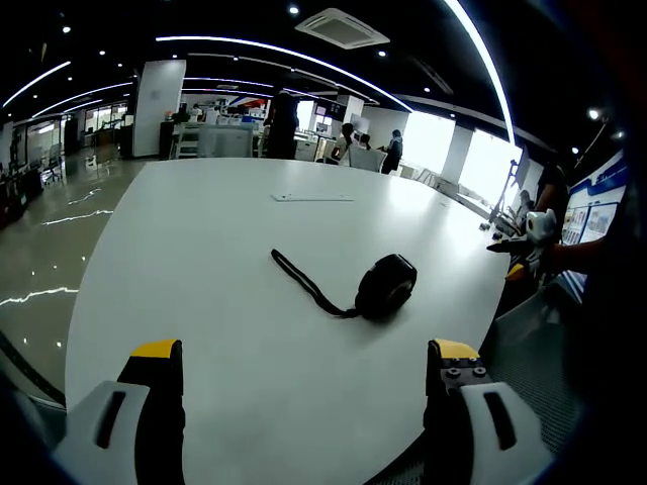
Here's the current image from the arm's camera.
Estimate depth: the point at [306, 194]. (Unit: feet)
about 2 feet
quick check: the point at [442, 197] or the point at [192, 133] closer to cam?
the point at [442, 197]
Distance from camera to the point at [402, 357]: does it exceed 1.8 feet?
no
